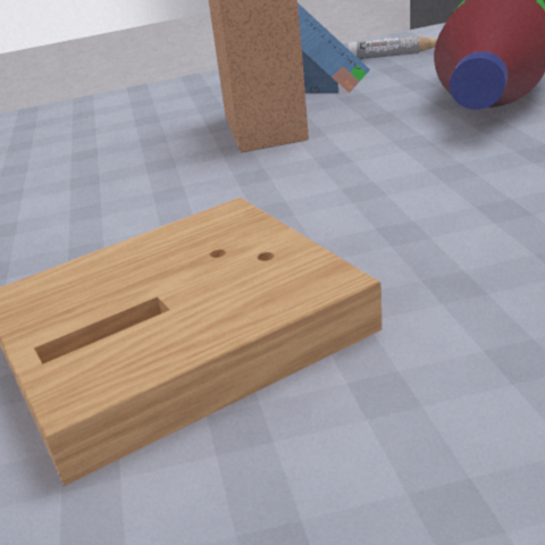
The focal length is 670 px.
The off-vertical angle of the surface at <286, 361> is 0 deg.
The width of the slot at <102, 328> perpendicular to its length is 1.2 centimeters.
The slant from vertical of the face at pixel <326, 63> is 46 deg.
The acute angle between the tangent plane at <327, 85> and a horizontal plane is 90 deg.
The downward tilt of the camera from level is 31 deg.
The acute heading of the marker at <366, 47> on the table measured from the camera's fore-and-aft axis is 77 deg.
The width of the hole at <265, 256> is 0.7 centimeters.
